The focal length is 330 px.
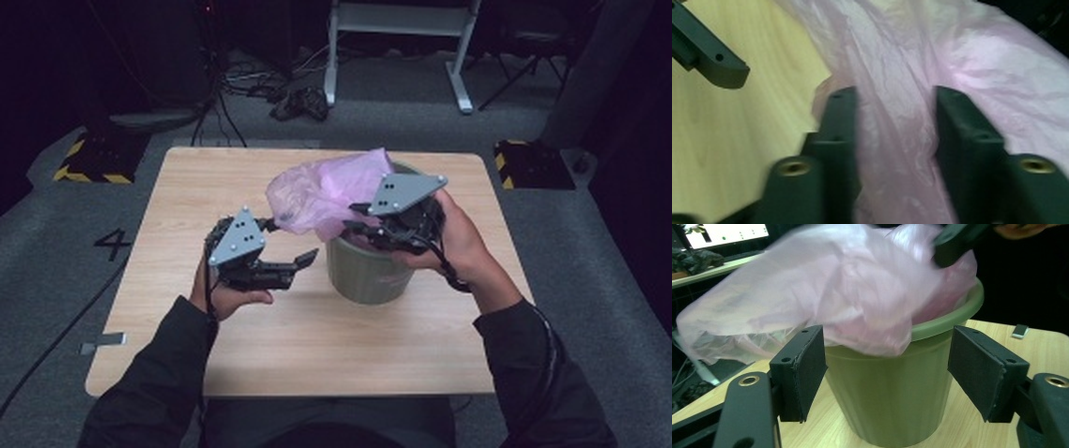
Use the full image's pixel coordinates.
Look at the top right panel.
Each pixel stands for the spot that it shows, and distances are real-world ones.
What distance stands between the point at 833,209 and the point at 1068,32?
2.194 m

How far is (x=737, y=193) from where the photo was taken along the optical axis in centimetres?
31.2

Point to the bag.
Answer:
[972, 68]

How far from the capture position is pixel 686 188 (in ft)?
0.978

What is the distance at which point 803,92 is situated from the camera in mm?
395

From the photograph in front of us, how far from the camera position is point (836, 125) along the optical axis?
0.080 m

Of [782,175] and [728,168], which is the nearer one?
[782,175]

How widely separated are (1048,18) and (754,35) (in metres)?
1.775

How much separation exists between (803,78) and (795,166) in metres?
0.348

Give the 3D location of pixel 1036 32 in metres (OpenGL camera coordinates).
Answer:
(0.925, 0.445, -1.790)

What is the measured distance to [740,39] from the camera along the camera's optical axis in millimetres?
399

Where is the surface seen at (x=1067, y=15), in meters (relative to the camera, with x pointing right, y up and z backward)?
(1.122, 0.551, -1.829)

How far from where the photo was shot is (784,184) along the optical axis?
0.062 meters

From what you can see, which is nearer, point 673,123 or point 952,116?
point 952,116

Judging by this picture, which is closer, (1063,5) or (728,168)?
(728,168)

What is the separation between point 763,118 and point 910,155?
0.942 feet

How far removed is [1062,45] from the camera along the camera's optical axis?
75.72 inches

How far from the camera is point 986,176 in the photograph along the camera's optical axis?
0.075 m
